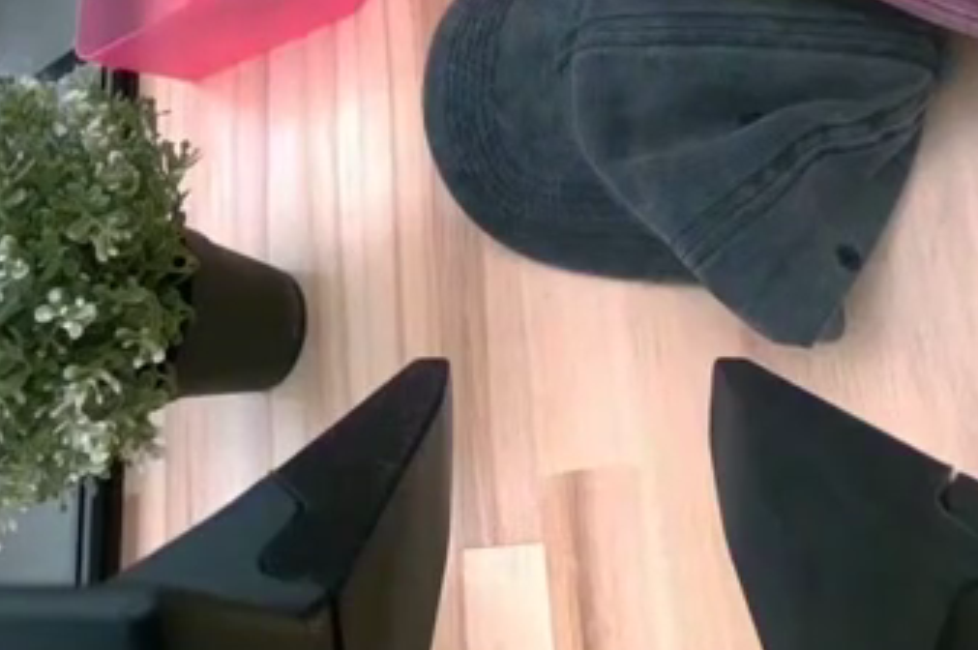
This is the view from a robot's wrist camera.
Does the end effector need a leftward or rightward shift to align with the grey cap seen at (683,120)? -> right
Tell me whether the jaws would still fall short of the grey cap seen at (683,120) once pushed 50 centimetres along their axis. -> No.
